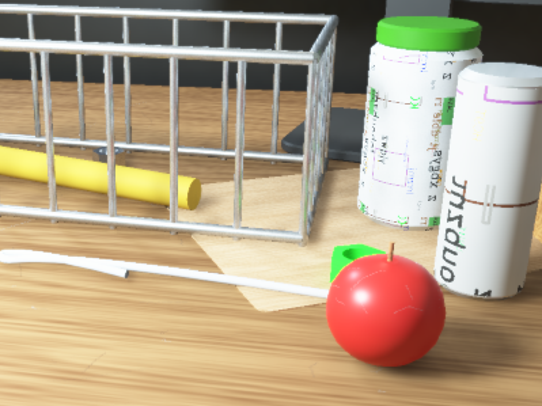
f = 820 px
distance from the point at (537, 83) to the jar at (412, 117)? 124 mm
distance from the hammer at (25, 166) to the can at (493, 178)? 378 mm
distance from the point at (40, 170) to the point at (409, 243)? 300 mm
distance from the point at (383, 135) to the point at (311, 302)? 154 mm
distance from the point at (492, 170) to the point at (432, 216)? 129 mm
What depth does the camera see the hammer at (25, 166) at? 662 mm
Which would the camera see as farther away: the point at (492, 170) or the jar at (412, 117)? The jar at (412, 117)
